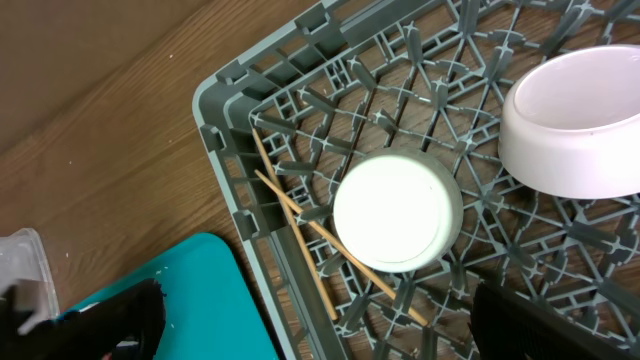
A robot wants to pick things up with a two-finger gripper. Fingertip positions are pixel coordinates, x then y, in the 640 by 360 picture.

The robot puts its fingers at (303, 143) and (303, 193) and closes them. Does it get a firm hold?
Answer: No

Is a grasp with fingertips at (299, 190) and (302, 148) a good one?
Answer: No

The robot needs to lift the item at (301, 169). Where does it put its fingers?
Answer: [[284, 154], [305, 186]]

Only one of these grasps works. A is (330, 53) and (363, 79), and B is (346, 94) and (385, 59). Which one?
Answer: B

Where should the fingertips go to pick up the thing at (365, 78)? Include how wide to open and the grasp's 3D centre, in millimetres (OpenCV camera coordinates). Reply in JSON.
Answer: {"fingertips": [[352, 88], [377, 65]], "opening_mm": 34, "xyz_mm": [49, -104, 332]}

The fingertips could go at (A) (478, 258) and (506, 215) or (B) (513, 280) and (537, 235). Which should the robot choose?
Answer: B

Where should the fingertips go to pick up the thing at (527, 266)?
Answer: [[503, 269], [535, 243]]

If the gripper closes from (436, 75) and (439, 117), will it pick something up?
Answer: Yes

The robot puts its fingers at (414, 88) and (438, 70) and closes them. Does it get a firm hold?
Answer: No

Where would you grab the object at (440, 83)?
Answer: [[420, 99], [458, 95]]

